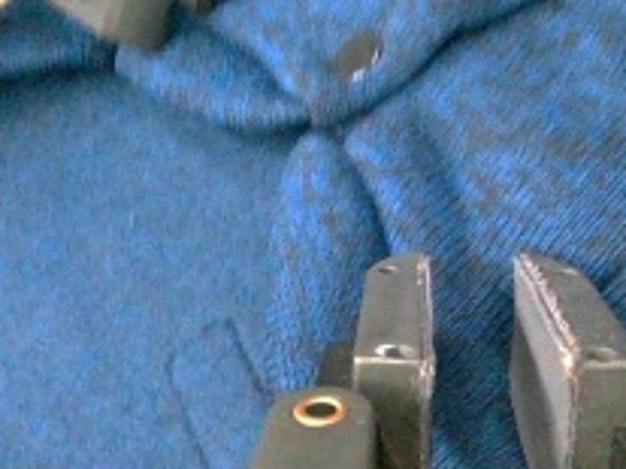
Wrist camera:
<question>Can you tell how far the spot at pixel (467, 119) is from the camera? No need to be exact. Spell it out.</question>
<answer>Twelve centimetres</answer>
<question>How far do you reckon the spot at pixel (530, 434) is from the spot at pixel (485, 346)? No need to be exact. Spell it out.</question>
<answer>Two centimetres</answer>
<question>The spot at pixel (554, 186) to the spot at pixel (433, 149), how far? No need to be exact. Spell it out.</question>
<answer>Three centimetres</answer>
<question>distance from camera to the spot at pixel (433, 149)? No need to be exact. Spell it out.</question>
<answer>Thirteen centimetres</answer>
<question>I want to know how far the spot at pixel (554, 186) is from the camera. No need to be exact. Spell it out.</question>
<answer>Ten centimetres</answer>
<question>Given the spot at pixel (485, 346) and the spot at pixel (216, 110), return the one farther from the camera.</question>
<answer>The spot at pixel (216, 110)</answer>
<question>Calculate the distance from the spot at pixel (43, 406) to the spot at pixel (216, 110). No need to be exact. Spell it out.</question>
<answer>Nine centimetres</answer>
<question>Range to the spot at pixel (530, 434)? No need to be exact. Spell it out.</question>
<answer>Eight centimetres</answer>
